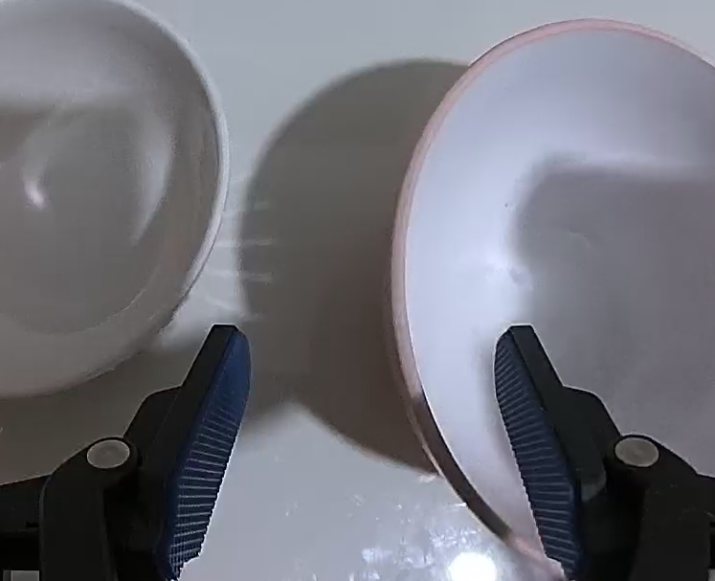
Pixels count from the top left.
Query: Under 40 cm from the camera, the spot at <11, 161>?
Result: yes
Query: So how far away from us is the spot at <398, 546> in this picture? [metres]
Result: approx. 0.185 m
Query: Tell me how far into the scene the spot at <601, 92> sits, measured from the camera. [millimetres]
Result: approx. 160 mm
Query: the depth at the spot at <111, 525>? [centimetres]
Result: approx. 6.9 cm
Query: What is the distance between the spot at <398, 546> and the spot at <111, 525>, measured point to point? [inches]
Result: approx. 5.3 in
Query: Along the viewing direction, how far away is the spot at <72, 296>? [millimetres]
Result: approx. 179 mm
